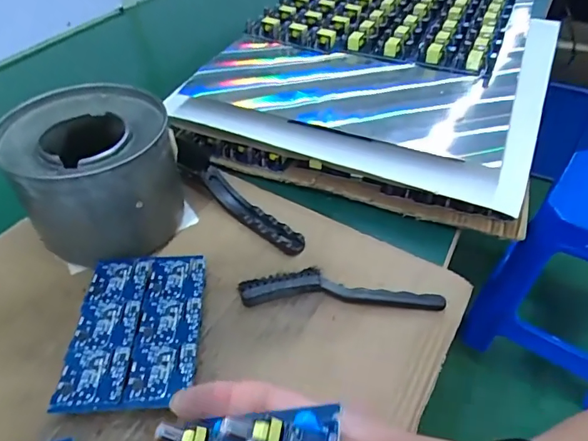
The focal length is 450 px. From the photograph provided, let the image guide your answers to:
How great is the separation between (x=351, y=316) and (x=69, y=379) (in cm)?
21.9

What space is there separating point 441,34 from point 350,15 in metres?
0.13

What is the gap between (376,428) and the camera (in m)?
0.20

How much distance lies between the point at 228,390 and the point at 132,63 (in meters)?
1.10

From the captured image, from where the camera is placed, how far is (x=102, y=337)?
344 millimetres

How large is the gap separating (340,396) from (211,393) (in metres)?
0.16

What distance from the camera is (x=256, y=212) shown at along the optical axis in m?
0.46

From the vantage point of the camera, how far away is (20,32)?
2.752 ft

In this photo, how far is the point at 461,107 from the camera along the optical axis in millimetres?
482

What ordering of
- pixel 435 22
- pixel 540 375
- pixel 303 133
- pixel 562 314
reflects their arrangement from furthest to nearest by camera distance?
pixel 562 314 > pixel 540 375 > pixel 435 22 > pixel 303 133

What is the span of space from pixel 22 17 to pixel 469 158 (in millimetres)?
822

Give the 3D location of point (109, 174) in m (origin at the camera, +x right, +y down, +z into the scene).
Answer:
(-0.141, -0.035, 0.343)

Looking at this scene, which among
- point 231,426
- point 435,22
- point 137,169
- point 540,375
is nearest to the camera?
point 231,426

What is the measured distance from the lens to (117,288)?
1.233 ft

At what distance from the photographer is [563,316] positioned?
1.35 metres

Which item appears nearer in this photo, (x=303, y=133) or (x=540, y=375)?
(x=303, y=133)

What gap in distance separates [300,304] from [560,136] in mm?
1444

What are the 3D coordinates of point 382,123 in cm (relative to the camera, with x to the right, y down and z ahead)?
(9.3, -10.2, 46.9)

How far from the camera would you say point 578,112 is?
145.1 cm

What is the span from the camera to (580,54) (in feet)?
4.70

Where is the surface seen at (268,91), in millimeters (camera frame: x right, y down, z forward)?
(-29, -150, 522)

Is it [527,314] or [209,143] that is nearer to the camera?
[209,143]
